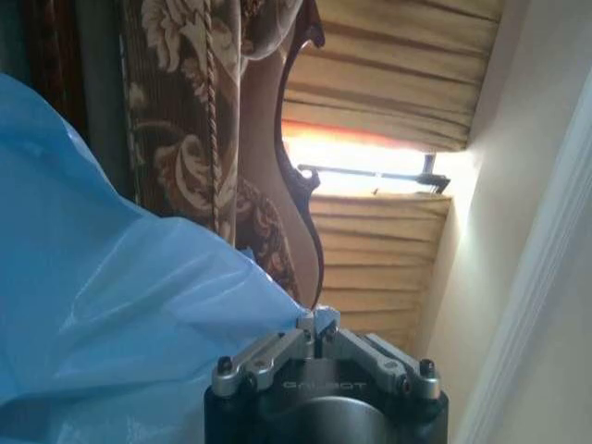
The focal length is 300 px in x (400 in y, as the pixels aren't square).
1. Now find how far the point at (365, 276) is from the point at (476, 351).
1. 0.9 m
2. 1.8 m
1
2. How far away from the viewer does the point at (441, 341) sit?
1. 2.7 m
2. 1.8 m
1
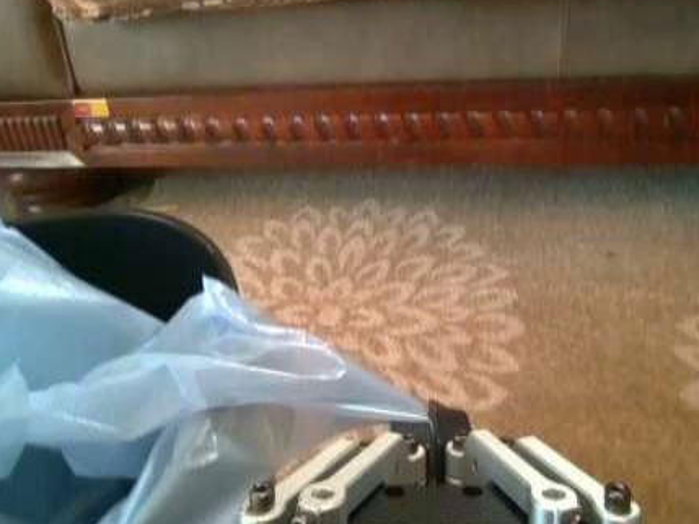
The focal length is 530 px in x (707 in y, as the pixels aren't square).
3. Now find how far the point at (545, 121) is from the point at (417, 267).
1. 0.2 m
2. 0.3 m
1
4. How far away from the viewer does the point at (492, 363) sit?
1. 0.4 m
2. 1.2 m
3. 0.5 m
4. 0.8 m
3
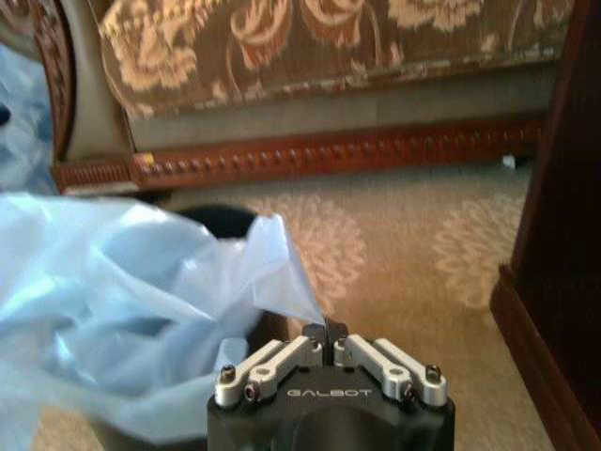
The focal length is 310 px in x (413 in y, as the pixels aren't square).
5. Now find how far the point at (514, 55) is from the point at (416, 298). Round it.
0.4 m.
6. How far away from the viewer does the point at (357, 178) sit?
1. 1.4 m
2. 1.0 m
2
